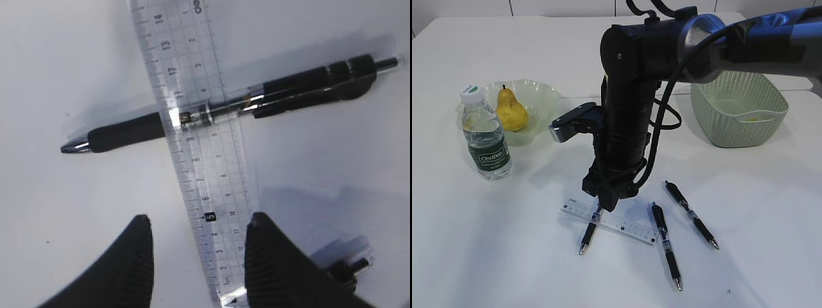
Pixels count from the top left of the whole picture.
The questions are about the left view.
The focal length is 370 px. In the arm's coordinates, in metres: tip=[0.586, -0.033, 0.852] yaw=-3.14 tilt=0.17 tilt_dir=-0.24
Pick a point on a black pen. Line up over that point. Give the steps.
Black pen: pixel (223, 112)
Going straight down, the gripper lands at: (213, 162)
Error right in the image ≈ 0.003 m
Error up in the image ≈ 0.023 m
Image right, in the arm's axes = (cos(yaw), sin(yaw)) = (cos(-3.14), sin(-3.14)) = (-1.000, -0.002)
Image up, in the arm's axes = (-sin(yaw), cos(yaw)) = (0.002, -1.000)
Move = error right × image right + error up × image up = 0.003 × (-1.000, -0.002) + 0.023 × (0.002, -1.000) = (-0.003, -0.023) m
New position = tip + move = (0.586, -0.033) + (-0.003, -0.023) = (0.583, -0.056) m
Length of the move = √((-0.003)² + (-0.023)²) = 0.023 m
Lined up already (within 0.02 m)? 0.023 ≥ 0.02, so no
